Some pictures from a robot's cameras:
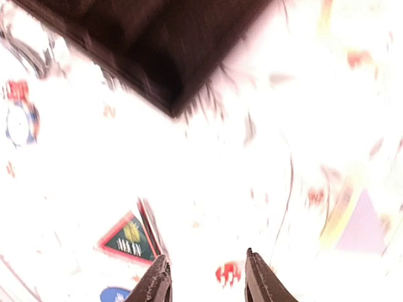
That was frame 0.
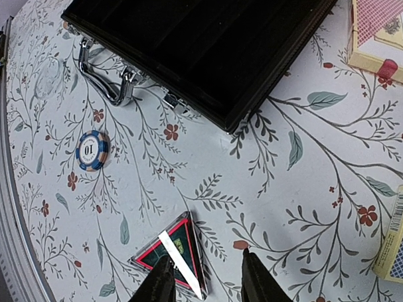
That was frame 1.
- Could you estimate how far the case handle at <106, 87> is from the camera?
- 20.6 cm.
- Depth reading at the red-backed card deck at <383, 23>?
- 12.0 cm.
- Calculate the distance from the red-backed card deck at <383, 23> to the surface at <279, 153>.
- 14.2 cm.
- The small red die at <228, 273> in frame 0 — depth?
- 16.8 cm.
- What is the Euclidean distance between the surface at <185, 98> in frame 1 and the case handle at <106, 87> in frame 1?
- 10.8 cm.
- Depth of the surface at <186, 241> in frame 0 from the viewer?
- 16.3 cm.
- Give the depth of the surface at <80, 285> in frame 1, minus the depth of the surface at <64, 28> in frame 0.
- 8.3 cm.
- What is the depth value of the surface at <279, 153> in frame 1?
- 15.3 cm.
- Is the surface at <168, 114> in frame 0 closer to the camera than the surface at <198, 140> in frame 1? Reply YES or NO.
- YES.
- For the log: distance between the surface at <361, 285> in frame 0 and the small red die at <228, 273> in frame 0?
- 15.4 cm.
